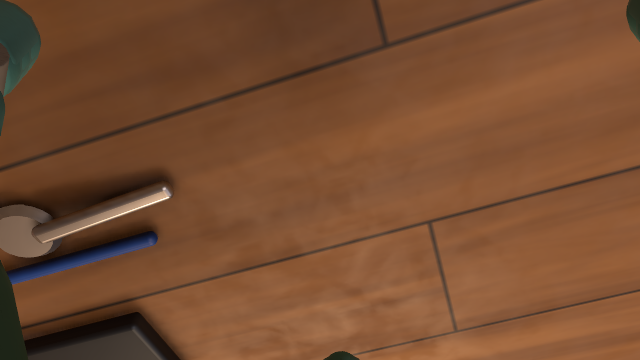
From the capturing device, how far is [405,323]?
364 millimetres

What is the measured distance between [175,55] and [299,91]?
0.062 meters

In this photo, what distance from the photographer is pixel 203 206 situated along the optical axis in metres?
0.287

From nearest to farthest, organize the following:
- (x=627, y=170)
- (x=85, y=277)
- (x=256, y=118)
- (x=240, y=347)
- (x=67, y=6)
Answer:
(x=67, y=6) → (x=256, y=118) → (x=627, y=170) → (x=85, y=277) → (x=240, y=347)

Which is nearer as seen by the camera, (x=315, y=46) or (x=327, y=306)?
(x=315, y=46)

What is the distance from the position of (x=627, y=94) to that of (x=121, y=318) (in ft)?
1.121

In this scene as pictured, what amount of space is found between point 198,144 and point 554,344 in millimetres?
322

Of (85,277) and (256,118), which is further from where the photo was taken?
(85,277)

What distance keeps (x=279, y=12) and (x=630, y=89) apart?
0.611 ft

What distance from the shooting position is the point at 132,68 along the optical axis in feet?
0.768

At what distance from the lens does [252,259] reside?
0.316m

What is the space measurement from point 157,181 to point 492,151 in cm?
19.0

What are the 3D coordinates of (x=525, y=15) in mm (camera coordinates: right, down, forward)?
(96, -77, 227)

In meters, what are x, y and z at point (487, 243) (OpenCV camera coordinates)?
(0.110, 0.042, 0.317)

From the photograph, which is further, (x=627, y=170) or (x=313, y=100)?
(x=627, y=170)

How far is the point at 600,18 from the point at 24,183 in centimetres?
31.2

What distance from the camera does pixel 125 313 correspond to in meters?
0.342

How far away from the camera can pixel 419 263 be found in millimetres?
325

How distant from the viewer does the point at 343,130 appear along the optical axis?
0.260m

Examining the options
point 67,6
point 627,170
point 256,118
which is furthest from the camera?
point 627,170

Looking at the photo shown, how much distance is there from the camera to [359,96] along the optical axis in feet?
0.816

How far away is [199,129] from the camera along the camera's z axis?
256mm

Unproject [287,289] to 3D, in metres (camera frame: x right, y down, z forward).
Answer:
(-0.022, 0.076, 0.335)
